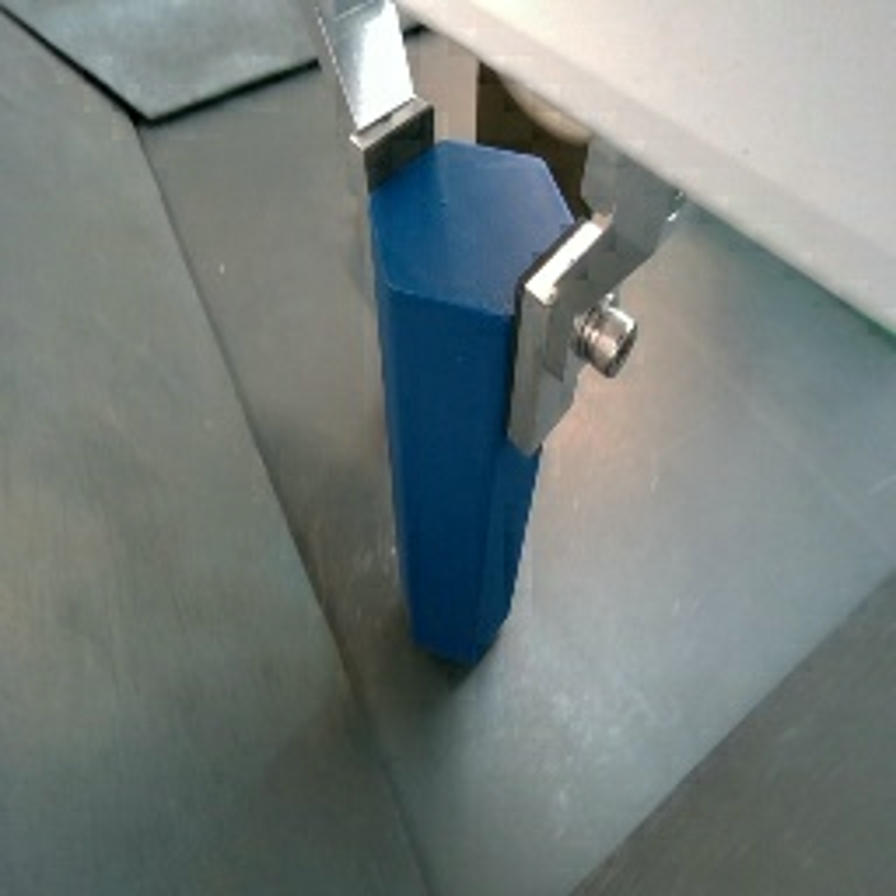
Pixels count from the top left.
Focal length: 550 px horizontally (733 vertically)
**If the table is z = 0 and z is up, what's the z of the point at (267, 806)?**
49 mm

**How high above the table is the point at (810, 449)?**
0 mm

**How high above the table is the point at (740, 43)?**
208 mm

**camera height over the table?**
238 mm

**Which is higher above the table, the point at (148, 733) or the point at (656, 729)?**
The point at (148, 733)

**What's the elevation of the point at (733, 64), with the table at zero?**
207 mm

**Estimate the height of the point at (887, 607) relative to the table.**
16 mm

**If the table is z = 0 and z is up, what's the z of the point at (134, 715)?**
71 mm

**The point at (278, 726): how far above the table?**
39 mm

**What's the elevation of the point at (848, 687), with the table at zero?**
25 mm

